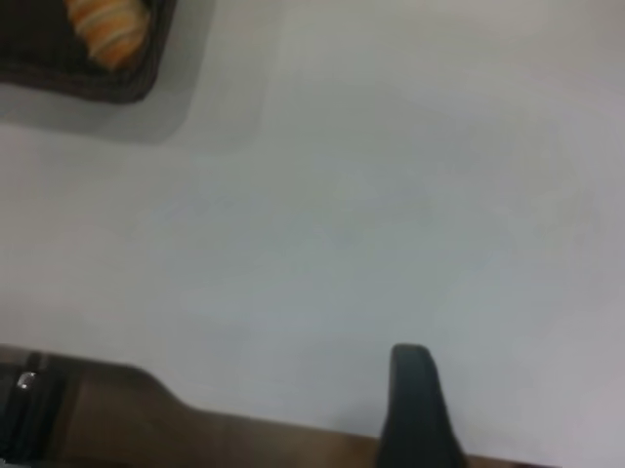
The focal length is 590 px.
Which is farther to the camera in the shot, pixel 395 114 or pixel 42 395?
pixel 395 114

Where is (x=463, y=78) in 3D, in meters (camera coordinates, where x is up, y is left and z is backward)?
(0.146, -0.142, -0.543)

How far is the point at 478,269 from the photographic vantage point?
497 mm

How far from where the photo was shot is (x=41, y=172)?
51.5cm

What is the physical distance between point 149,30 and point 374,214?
0.756ft

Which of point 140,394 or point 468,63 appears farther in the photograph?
point 468,63

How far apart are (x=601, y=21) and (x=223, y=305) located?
0.436 metres

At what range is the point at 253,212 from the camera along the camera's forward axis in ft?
1.667

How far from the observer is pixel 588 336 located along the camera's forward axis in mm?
484

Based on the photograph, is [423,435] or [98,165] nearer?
[423,435]

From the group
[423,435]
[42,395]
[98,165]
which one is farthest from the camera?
[98,165]

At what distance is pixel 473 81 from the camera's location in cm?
54.2

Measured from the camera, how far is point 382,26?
555 millimetres

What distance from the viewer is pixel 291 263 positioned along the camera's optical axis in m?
0.497

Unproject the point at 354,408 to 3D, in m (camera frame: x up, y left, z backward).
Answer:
(-0.133, -0.037, -0.468)

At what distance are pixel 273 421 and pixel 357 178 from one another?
0.702 ft

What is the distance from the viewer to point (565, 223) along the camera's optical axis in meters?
0.508

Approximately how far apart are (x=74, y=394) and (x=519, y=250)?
14.89 inches

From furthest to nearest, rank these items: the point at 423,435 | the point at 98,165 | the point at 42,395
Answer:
1. the point at 98,165
2. the point at 42,395
3. the point at 423,435

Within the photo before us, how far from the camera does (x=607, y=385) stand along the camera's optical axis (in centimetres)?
47.4

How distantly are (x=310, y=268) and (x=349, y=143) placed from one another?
118 mm

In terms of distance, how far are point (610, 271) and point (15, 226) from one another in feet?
1.634

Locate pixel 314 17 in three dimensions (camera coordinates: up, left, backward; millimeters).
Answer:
(207, -7, -557)
